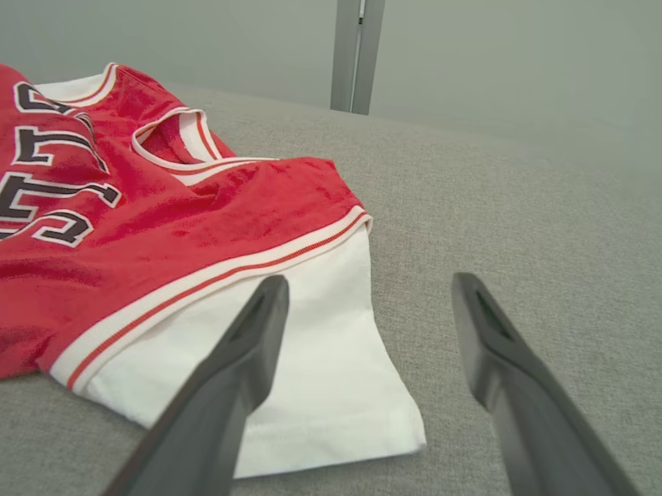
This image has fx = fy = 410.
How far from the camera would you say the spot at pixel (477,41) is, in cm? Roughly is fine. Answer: 57 cm
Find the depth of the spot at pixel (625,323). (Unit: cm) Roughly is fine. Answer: 23 cm
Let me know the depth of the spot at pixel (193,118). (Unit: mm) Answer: 303 mm
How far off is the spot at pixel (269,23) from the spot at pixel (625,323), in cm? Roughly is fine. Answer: 61 cm
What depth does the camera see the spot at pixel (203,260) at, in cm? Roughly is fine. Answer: 20 cm
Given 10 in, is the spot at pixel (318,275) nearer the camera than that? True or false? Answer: true
